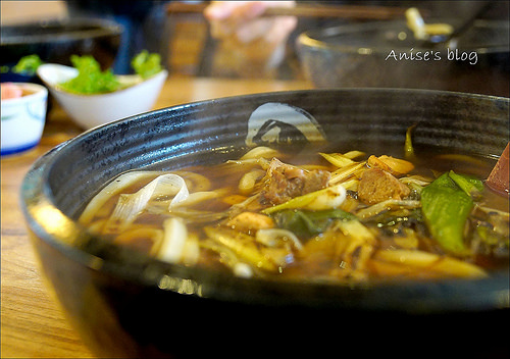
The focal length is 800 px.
<question>Camera distance of the white bowl at pixel (102, 102)? In millimeters, please.</question>
<answer>656 millimetres</answer>
<question>Let me know the depth of the meat chunk at pixel (291, 182). In millimeters, please.</question>
<answer>390 millimetres</answer>
<question>What would the meat chunk at pixel (291, 182) measure tip to tip? In millimeters, please.</question>
<answer>33 millimetres</answer>
